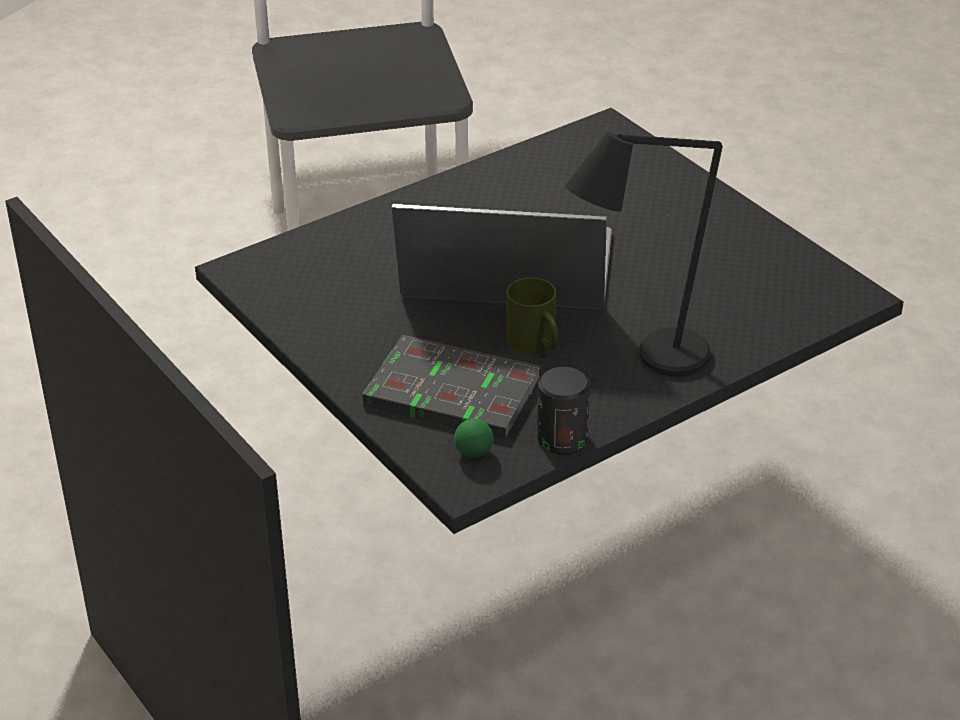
<question>What's the distance from my viewpoint to the mug @ x=531, y=316?
1: 3 feet
2: 5 feet
3: 9 feet</question>
<answer>3</answer>
<question>So how far away from us is the ball @ x=473, y=438 in this picture?
1: 9 feet
2: 12 feet</question>
<answer>1</answer>
<question>Which is farther from the spot the photo was taken from, point x=574, y=376 or point x=98, y=4?
1: point x=98, y=4
2: point x=574, y=376</question>
<answer>1</answer>
<question>How far does the laptop @ x=500, y=254 sit from the can @ x=563, y=410 in feet? No need to be exact.</question>
<answer>1 foot.</answer>
